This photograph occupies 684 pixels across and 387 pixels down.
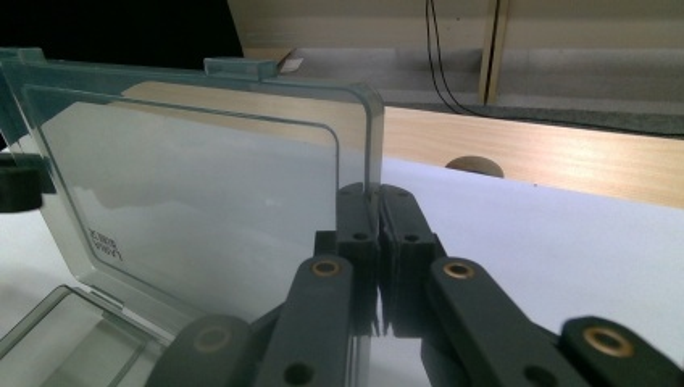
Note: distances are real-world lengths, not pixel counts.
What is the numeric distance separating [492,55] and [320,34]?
69.6cm

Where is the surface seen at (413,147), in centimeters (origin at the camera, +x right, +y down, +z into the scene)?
(7.1, -4.5, 33.8)

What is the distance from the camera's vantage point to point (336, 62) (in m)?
1.74

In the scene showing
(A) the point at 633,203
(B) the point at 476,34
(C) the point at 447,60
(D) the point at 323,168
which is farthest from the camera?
(C) the point at 447,60

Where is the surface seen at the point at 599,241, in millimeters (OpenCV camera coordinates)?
(159, 29, 214)

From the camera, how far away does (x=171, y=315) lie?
0.20m

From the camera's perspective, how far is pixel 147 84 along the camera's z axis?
0.14 metres

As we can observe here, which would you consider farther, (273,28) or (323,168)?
(273,28)

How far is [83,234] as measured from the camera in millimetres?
217

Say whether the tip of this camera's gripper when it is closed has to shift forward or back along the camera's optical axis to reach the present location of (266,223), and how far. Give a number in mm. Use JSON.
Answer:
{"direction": "forward", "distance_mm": 38}

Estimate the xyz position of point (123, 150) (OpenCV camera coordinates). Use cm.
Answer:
(-10.6, -2.1, 17.0)

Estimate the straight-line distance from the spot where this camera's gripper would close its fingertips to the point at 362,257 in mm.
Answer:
35

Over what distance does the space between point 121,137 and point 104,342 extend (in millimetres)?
143

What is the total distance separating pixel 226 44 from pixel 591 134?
1.16 m

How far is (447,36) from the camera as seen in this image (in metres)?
1.31

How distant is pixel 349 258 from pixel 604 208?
0.753 feet

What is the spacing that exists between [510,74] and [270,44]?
1.06m

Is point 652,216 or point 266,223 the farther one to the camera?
point 652,216

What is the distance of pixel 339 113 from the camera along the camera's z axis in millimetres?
99

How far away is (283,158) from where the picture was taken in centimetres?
12.3

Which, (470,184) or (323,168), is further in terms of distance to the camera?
(470,184)

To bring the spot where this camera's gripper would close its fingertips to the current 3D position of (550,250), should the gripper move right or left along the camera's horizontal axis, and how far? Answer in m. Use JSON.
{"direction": "right", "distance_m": 0.121}

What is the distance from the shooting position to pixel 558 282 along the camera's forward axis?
20.0 cm

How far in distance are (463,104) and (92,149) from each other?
1.56m

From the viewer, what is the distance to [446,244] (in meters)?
0.23

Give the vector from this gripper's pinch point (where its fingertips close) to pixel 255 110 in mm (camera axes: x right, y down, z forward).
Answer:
(-37, -36, 3)

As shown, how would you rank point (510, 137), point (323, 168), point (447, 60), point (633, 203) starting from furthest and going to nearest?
point (447, 60), point (510, 137), point (633, 203), point (323, 168)
